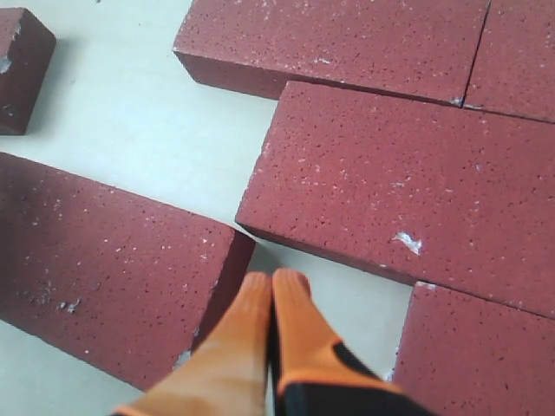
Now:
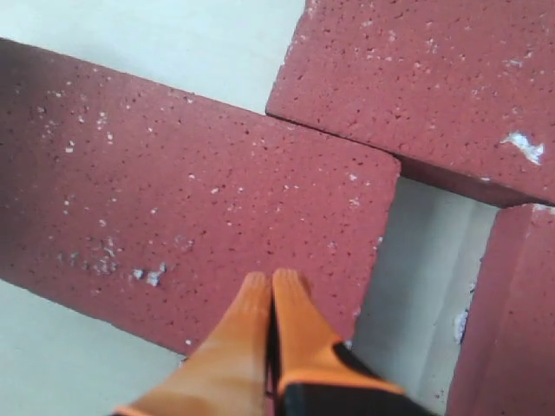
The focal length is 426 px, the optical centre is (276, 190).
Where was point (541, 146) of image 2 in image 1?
[420, 241]
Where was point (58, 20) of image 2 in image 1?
[101, 158]
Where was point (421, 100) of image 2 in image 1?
[337, 210]
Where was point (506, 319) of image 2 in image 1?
[400, 368]
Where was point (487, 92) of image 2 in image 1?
[381, 204]
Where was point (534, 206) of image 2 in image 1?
[416, 283]
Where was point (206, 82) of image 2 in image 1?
[202, 198]
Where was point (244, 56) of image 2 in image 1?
[229, 179]
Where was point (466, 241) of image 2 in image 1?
[391, 313]
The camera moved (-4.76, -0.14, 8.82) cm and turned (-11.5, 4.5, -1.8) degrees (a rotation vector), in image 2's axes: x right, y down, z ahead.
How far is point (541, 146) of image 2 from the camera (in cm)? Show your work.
Match in image 1: (420, 241)
Lens distortion: small
Without the rotation = (420, 241) rotated by (11.5, -4.5, 1.8) degrees = (383, 159)
Disparity in x = 383 - 541 = -158 px
Pixels from centre = 383 - 276 = 107 px
Depth = (focal length × move right - pixels from centre × move ahead) / disparity = (426 × (-4.76) - 107 × 8.82) / (-158) = (-2027.76 - 943.74) / (-158) = -2971.5 / (-158) = 18.8 cm
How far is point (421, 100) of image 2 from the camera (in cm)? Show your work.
Match in image 1: (337, 210)
Lens distortion: small
Without the rotation = (337, 210) rotated by (11.5, -4.5, 1.8) degrees = (304, 126)
Disparity in x = 304 - 421 = -117 px
Pixels from centre = 304 - 276 = 28 px
Depth = (focal length × move right - pixels from centre × move ahead) / disparity = (426 × (-4.76) - 28 × 8.82) / (-117) = (-2027.76 - 246.96) / (-117) = -2274.72 / (-117) = 19.4 cm
